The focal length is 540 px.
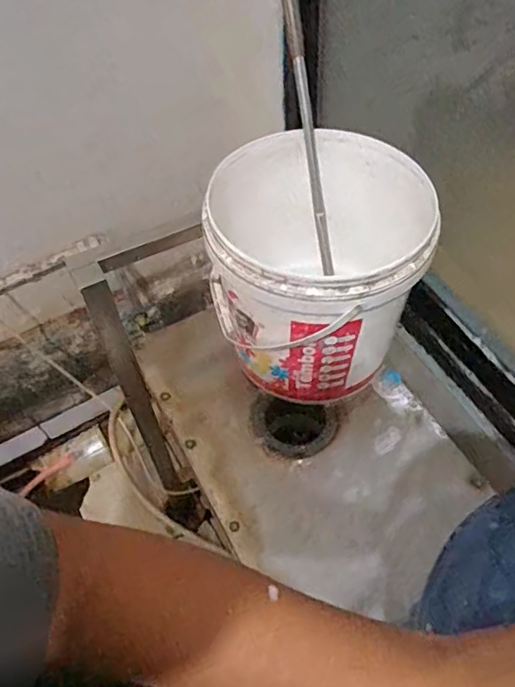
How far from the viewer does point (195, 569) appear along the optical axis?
1.196 feet

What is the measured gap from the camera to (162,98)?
1313 mm

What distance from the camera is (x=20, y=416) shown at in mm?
1480

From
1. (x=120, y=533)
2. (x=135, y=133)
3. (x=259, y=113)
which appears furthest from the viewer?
(x=259, y=113)

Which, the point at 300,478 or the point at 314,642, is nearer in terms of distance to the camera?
the point at 314,642

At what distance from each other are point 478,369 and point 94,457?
1.157 meters

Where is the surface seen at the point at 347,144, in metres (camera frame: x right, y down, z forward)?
(0.134, -0.293, 0.796)

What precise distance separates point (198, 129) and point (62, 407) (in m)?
0.827

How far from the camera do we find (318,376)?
0.806 meters

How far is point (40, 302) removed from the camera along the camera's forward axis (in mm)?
1279

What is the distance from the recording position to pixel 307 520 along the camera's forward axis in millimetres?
776

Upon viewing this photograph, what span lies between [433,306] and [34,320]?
3.019ft

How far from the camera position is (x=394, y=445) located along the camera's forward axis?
2.743 ft

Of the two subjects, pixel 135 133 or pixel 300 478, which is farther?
pixel 135 133

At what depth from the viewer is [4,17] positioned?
2.785ft

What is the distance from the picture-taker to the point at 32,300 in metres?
1.265

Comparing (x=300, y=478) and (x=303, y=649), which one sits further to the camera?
(x=300, y=478)

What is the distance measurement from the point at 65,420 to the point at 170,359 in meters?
0.725

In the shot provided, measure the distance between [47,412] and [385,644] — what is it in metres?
1.366

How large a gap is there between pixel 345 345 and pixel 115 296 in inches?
31.93

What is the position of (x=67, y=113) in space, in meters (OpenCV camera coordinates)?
(-0.377, -0.457, 1.102)

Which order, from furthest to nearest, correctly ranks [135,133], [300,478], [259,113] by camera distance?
[259,113]
[135,133]
[300,478]

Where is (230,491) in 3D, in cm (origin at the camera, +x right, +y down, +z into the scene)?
(-3.9, 21.7, 80.5)
